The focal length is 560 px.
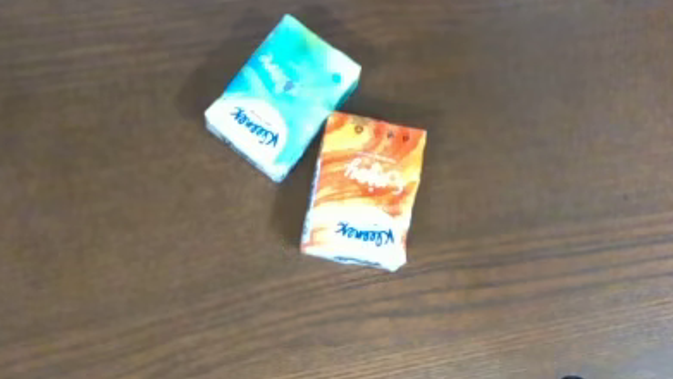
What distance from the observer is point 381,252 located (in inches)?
11.24

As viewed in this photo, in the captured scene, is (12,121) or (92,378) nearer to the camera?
(92,378)

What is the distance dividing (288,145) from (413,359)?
0.132 m

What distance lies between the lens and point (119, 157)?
0.301 meters

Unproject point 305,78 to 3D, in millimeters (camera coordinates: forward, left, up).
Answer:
(299, 17, 59)

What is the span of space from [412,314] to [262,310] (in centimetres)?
8.1

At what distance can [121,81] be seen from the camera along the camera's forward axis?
1.027 feet

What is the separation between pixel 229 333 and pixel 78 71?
0.172m

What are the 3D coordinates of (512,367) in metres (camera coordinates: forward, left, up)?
(0.309, -0.094, -0.097)

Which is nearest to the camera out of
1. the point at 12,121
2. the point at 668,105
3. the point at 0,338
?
the point at 0,338

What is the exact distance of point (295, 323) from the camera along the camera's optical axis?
0.294 meters

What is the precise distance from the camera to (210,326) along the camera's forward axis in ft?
0.939

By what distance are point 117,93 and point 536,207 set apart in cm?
25.0

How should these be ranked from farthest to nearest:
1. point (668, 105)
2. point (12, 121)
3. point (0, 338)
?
point (668, 105) → point (12, 121) → point (0, 338)

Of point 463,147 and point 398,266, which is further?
point 463,147

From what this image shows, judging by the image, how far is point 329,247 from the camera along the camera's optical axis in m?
0.284

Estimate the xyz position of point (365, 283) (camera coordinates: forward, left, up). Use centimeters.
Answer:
(30.7, -1.5, -5.1)

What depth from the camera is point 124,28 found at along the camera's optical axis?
0.322m

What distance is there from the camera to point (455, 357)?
305 mm

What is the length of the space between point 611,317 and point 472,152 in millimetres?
121

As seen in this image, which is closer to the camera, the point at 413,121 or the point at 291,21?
the point at 291,21

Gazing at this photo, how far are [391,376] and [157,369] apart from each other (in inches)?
4.83

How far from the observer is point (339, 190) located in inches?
11.40
